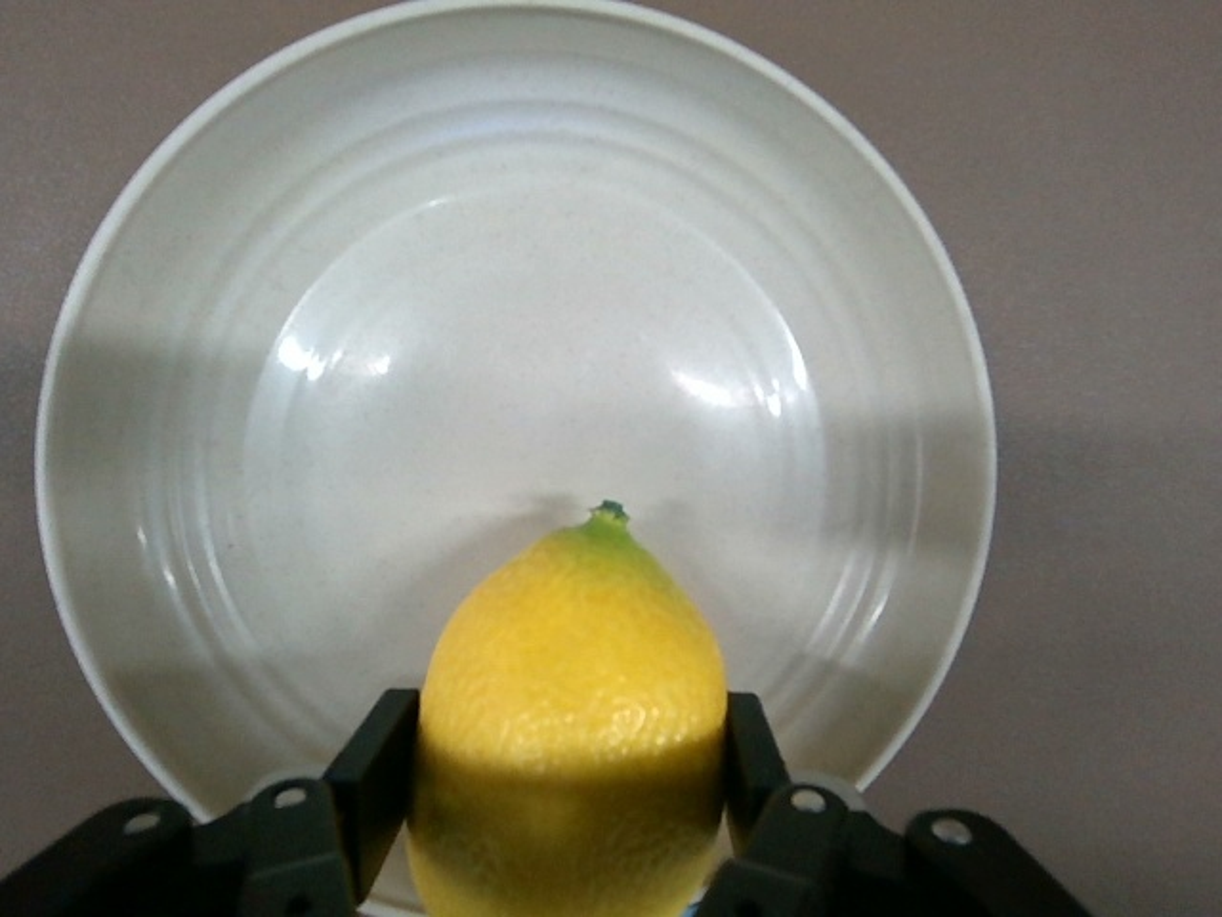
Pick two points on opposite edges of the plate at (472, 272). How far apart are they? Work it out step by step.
Physical size: about 19.2 cm
Edge pixels: (38, 423), (986, 376)
Size in pixels = sqrt((986 - 38)^2 + (423 - 376)^2) = 949 px
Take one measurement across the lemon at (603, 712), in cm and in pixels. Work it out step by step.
Physical size: about 5.6 cm
Edge pixels: (420, 703), (724, 718)
Size in pixels = sqrt((724 - 420)^2 + (718 - 703)^2) = 304 px
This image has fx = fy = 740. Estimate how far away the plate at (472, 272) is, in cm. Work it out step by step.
Depth = focal length * physical size / size in pixels = 740 * 19.2 / 949 = 15.0 cm
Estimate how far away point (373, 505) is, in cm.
16.1
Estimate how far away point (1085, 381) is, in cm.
18.9
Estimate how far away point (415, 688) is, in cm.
16.1
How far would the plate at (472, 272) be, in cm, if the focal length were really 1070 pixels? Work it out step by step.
Depth = focal length * physical size / size in pixels = 1070 * 19.2 / 949 = 21.6 cm
